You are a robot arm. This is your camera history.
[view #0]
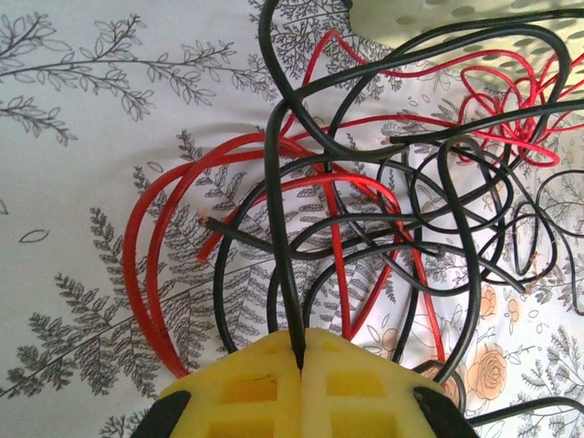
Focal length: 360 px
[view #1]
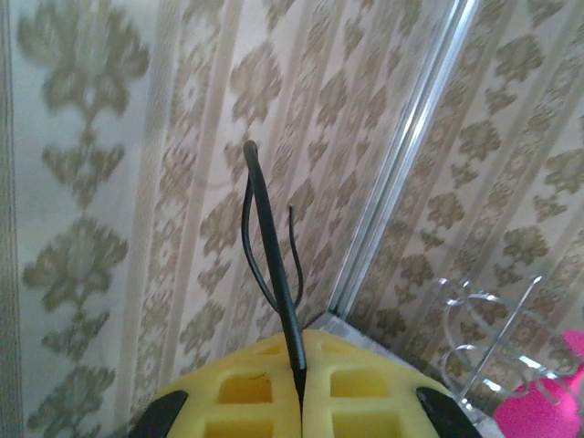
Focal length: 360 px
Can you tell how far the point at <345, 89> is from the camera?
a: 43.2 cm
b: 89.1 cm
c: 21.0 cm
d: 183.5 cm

a

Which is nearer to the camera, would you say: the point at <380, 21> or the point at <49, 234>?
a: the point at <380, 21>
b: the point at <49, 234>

b

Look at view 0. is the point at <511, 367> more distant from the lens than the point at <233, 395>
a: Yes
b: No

a

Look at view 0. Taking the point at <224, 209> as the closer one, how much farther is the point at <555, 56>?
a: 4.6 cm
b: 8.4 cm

a

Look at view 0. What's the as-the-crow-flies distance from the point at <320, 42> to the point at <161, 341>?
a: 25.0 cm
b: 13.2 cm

b

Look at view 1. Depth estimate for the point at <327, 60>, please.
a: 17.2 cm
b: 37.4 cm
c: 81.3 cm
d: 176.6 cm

b

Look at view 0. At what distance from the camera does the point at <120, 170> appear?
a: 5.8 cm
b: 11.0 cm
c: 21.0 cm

b

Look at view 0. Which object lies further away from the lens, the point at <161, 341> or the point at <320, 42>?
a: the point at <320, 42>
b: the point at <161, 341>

a

